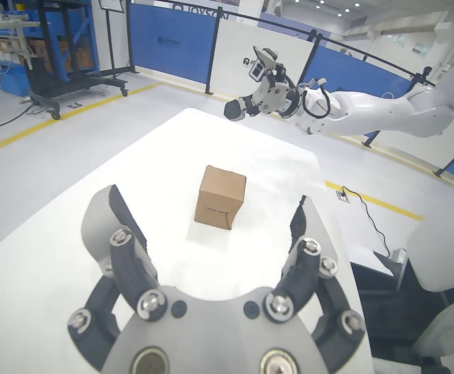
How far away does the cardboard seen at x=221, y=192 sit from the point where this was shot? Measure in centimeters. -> 28.6 cm
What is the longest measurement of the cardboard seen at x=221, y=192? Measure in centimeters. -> 11.0 cm
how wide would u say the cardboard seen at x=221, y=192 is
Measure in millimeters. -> 76 mm
